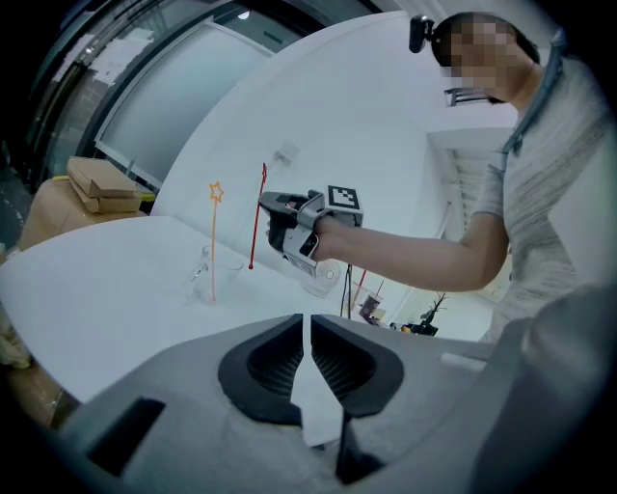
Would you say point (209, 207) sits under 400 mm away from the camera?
No
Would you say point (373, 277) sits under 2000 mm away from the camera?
Yes
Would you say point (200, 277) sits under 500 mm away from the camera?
Yes
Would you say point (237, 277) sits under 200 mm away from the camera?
No
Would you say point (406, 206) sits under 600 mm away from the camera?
No
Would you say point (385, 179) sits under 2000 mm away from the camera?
Yes
